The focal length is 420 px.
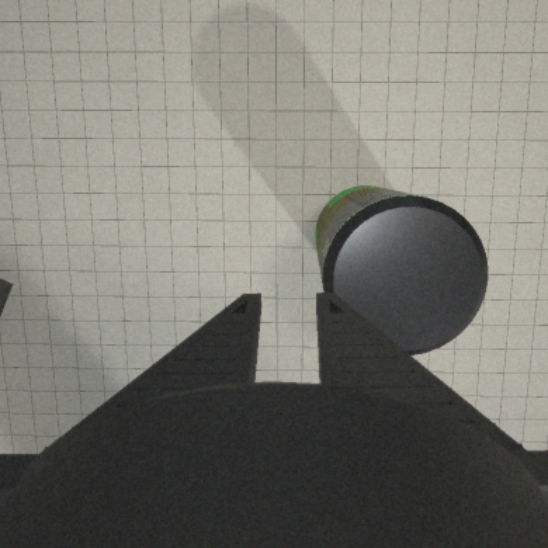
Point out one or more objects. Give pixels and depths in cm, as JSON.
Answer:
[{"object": "can", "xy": [402, 264], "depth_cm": 16.0}]

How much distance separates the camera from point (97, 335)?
0.311m

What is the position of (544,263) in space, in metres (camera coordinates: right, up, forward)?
(0.185, 0.007, 0.276)

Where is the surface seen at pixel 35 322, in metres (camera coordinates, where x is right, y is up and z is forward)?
(-0.168, -0.033, 0.312)

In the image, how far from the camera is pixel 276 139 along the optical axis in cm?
26.9

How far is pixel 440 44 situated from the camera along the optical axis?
24.7cm

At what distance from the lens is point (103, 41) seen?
0.262 metres

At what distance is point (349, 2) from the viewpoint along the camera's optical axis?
0.245 meters

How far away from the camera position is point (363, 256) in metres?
0.161

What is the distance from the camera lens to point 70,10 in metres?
0.259

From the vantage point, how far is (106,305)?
1.002ft
